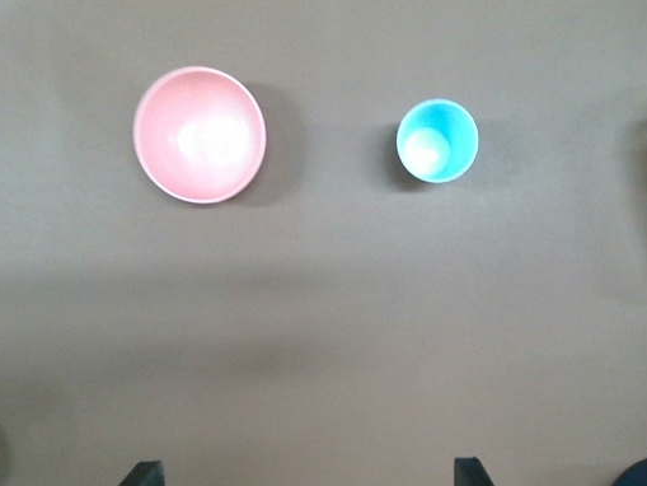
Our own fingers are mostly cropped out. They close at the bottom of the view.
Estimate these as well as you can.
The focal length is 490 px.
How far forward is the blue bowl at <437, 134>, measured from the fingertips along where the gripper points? 38.7 cm
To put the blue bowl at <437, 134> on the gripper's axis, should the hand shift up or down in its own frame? Up
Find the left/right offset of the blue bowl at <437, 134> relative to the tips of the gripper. Right 11.6 cm
